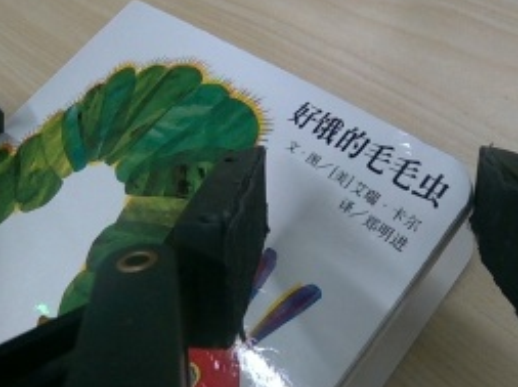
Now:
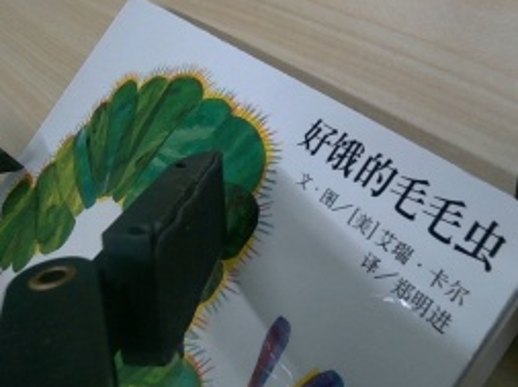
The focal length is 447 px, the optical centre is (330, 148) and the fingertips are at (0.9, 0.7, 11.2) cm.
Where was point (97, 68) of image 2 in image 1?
[93, 55]
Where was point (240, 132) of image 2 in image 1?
[236, 110]
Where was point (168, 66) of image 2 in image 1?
[168, 57]
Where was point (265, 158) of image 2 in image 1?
[258, 130]
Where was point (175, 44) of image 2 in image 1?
[175, 40]
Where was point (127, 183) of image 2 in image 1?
[122, 149]
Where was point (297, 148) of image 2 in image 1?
[287, 123]
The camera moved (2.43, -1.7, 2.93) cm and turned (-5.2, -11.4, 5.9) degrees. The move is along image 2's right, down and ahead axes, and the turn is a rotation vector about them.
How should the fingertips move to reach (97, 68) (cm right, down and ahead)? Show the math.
In image 1: (93, 55)
Lens distortion: small
Corrected for the turn = (93, 55) rotated by (5.2, 11.4, -5.9) degrees = (184, 40)
Parallax in x = 184 - 97 = 87 px
Pixels from centre = 184 - 330 = -146 px
Depth = (focal length * move right - pixels from centre * move ahead) / parallax = (447 * 2.43 - (-146) * 2.93) / 87 = (1086.21 - (-427.78)) / 87 = 1513.99 / 87 = 17.4 cm
Right of the camera = (x - centre x) * depth / focal length = (97 - 330) * 17.4 / 447 = -9.1 cm
Down from the camera = (y - centre y) * depth / focal length = (68 - 148) * 17.4 / 447 = -3.1 cm
Offset = (right, down, depth) - fingertips = (-9.1, -3.1, 17.4) - (0.9, 0.7, 11.2) = (-10.0, -3.8, 6.2) cm
Is that point where the fingertips would close? no
